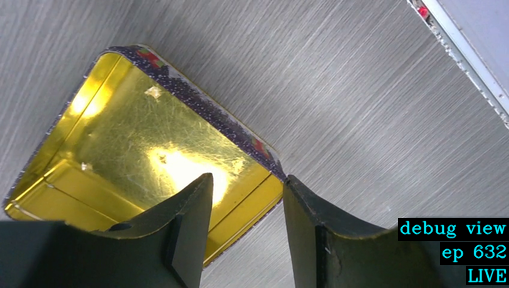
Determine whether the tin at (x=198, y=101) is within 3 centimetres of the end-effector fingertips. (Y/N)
N
